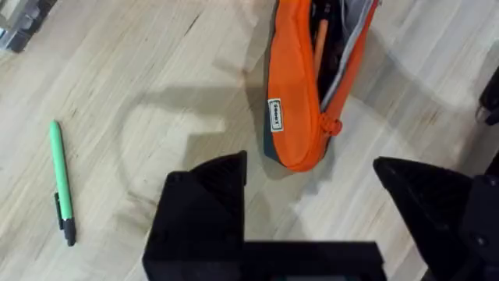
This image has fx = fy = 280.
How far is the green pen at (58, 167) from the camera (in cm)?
32.2
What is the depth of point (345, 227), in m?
0.384
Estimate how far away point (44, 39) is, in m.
0.325
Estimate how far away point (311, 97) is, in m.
0.283
